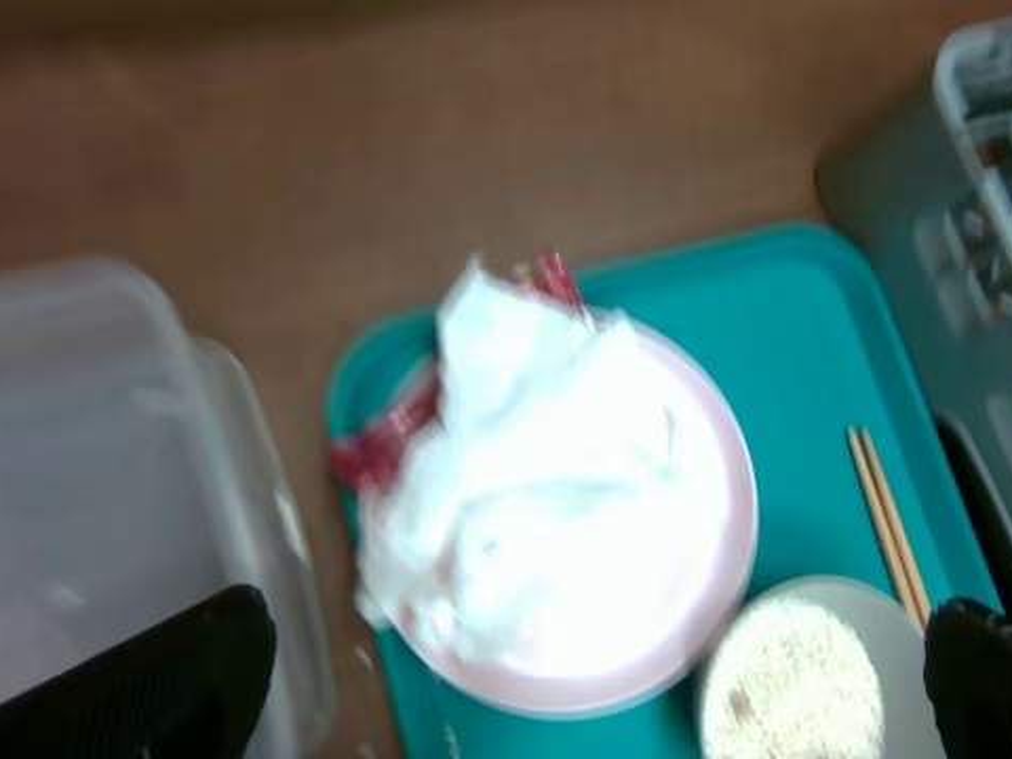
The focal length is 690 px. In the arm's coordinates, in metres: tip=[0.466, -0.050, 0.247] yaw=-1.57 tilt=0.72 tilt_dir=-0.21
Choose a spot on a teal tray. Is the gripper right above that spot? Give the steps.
Teal tray: pixel (762, 296)
Spot straight below the gripper: (507, 575)
Offset right in the picture: about 0.136 m
Offset up in the picture: about 0.152 m
Picture right, in the arm's axes = (cos(yaw), sin(yaw)) = (cos(-1.57), sin(-1.57)) = (0.001, -1.000)
Picture up, in the arm's axes = (-sin(yaw), cos(yaw)) = (1.000, 0.001)
Move = offset right * picture right + offset up * picture up = 0.136 * (0.001, -1.000) + 0.152 * (1.000, 0.001) = (0.152, -0.136) m
New position = tip + move = (0.466, -0.050) + (0.152, -0.136) = (0.618, -0.186) m
Length of the move = sqrt(0.152^2 + (-0.136)^2) = 0.204 m
Lined up (within 0.02 m)? 0.204 >= 0.02, so no
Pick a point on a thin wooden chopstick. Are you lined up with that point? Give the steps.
Thin wooden chopstick: pixel (861, 460)
Spot straight below the gripper: (507, 575)
Offset right in the picture: about 0.190 m
Offset up in the picture: about 0.061 m
Picture right, in the arm's axes = (cos(yaw), sin(yaw)) = (cos(-1.57), sin(-1.57)) = (0.001, -1.000)
Picture up, in the arm's axes = (-sin(yaw), cos(yaw)) = (1.000, 0.001)
Move = offset right * picture right + offset up * picture up = 0.190 * (0.001, -1.000) + 0.061 * (1.000, 0.001) = (0.061, -0.190) m
New position = tip + move = (0.466, -0.050) + (0.061, -0.190) = (0.527, -0.240) m
Length of the move = sqrt(0.061^2 + (-0.190)^2) = 0.200 m
Lined up (within 0.02 m)? 0.200 >= 0.02, so no
